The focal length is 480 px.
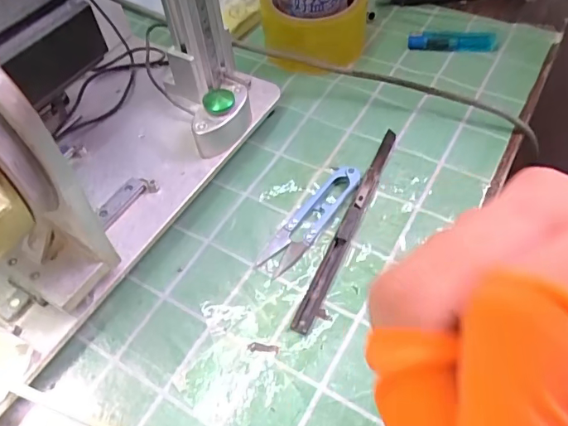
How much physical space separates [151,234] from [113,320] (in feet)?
0.193

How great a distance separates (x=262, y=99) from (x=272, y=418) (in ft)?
0.790

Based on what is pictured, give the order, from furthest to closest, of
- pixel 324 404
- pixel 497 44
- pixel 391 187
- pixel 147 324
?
pixel 497 44 → pixel 391 187 → pixel 147 324 → pixel 324 404

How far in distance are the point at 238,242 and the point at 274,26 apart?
0.693 ft

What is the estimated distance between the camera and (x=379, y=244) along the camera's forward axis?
0.323 metres

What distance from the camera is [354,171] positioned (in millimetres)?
349

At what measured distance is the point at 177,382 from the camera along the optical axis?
27.5 centimetres

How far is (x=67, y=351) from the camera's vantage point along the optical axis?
290 millimetres

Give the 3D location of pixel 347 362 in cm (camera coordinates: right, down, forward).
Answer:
(3.7, 8.7, 27.6)

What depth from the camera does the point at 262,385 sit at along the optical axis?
272 millimetres

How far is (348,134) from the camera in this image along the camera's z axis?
1.263ft

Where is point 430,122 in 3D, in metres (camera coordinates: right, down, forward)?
(0.120, -0.074, 0.390)

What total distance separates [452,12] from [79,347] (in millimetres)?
449

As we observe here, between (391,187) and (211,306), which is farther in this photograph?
(391,187)

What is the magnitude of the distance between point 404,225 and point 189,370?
171 mm

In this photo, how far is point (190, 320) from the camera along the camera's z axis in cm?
29.9

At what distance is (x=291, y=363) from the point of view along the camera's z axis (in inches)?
10.96

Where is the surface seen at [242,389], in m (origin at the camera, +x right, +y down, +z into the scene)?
(-0.024, 0.100, 0.271)

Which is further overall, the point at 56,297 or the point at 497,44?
the point at 497,44

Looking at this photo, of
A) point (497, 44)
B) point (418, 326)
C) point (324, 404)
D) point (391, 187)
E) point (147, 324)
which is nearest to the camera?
point (418, 326)

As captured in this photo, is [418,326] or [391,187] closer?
[418,326]

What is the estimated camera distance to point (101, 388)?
27.7cm

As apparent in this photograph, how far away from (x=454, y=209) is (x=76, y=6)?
289 mm
